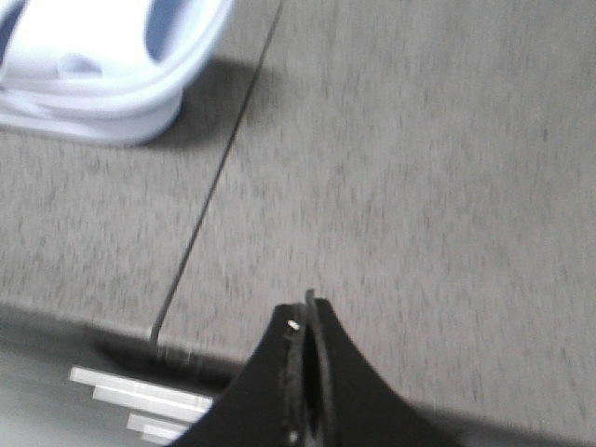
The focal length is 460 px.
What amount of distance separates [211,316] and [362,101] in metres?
0.214

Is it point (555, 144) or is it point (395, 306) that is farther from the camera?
point (555, 144)

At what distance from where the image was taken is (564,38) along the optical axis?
0.437 meters

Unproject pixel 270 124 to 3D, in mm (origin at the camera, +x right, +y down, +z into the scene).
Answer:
(-19, -69, 359)

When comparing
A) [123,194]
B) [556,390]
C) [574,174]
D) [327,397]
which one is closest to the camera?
[327,397]

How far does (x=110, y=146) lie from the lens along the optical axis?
1.119 ft

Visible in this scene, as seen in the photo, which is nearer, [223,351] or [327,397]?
[327,397]

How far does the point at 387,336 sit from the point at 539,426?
89 mm

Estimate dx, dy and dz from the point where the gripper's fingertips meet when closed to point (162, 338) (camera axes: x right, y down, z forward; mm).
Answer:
(-79, 40, 148)

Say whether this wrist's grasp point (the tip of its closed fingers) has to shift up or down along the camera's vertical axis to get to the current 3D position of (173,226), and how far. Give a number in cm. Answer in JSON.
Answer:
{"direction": "up", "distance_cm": 2.3}

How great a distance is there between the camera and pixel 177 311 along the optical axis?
27.2 centimetres

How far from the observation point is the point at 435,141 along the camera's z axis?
35.7 cm

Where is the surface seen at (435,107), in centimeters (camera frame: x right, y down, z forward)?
(11.5, -8.6, 37.8)

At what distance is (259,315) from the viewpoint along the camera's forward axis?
10.74 inches

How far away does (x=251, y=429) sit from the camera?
0.212 ft

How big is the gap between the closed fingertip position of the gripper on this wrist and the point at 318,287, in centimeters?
16.9

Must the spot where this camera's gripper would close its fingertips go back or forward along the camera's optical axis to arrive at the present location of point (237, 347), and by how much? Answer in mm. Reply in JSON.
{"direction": "forward", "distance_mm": 145}

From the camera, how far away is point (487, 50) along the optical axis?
422mm

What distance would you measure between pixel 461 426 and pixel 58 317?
24.0cm

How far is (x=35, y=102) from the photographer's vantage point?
1.013 ft

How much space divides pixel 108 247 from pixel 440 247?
216mm

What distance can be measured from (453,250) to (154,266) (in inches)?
7.62

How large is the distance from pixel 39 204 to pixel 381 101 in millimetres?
267

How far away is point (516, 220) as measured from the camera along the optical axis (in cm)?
31.8

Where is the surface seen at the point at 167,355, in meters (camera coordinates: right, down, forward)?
(-0.076, 0.085, 0.273)

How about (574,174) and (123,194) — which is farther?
(574,174)

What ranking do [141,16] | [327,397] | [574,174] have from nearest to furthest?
[327,397] → [141,16] → [574,174]
